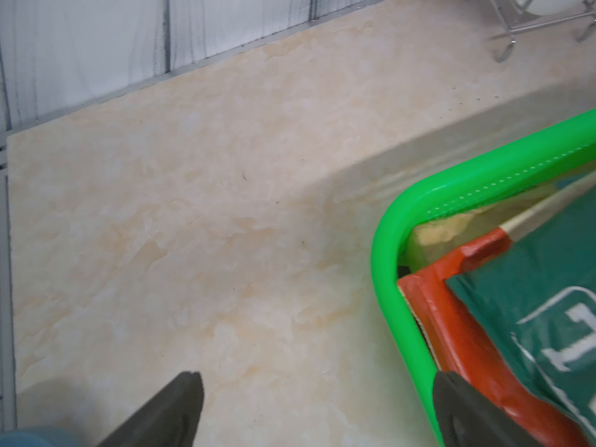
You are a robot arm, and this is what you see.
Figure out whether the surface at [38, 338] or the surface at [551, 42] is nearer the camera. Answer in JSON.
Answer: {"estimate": "surface at [38, 338]"}
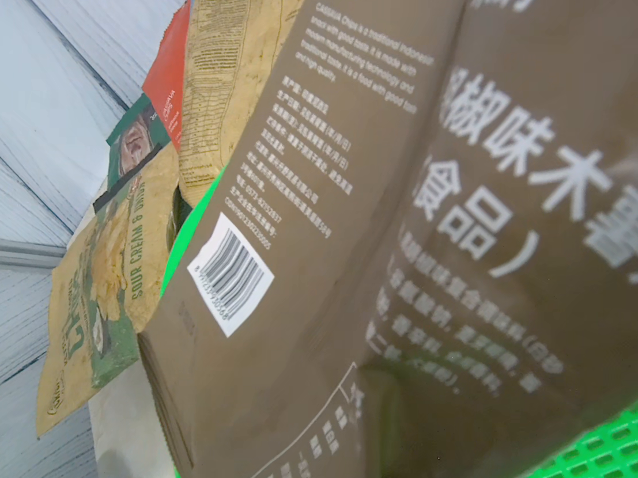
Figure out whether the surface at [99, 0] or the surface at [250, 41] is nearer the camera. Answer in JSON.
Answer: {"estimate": "surface at [250, 41]"}
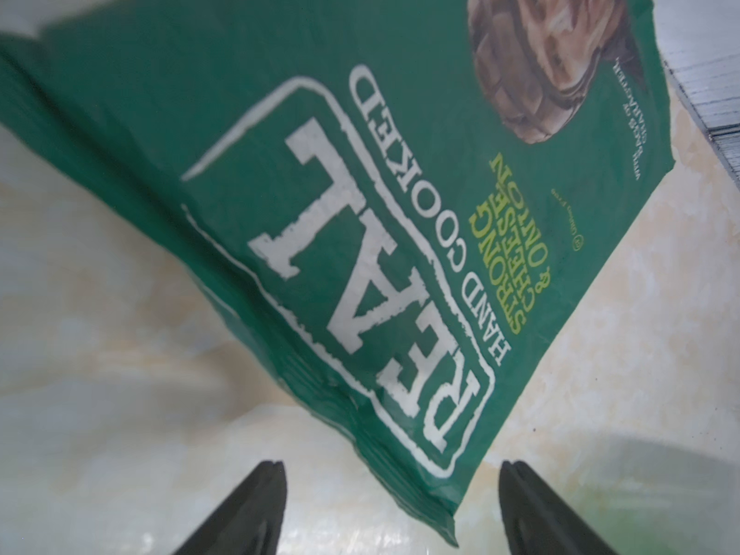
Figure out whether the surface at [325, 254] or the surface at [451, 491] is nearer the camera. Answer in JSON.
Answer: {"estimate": "surface at [325, 254]"}
